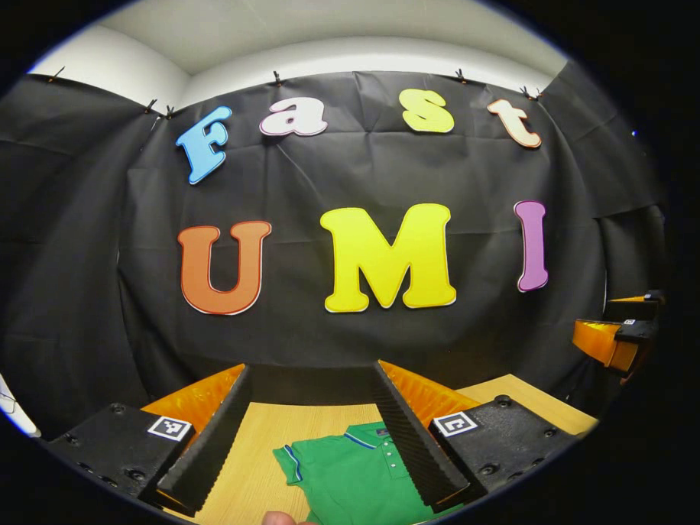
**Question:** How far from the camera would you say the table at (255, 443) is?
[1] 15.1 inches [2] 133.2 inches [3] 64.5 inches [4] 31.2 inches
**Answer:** [1] 15.1 inches

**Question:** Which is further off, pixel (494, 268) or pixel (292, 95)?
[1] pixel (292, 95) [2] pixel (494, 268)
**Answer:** [1] pixel (292, 95)

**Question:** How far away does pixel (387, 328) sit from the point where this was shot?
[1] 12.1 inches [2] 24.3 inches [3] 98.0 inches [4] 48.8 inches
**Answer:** [2] 24.3 inches

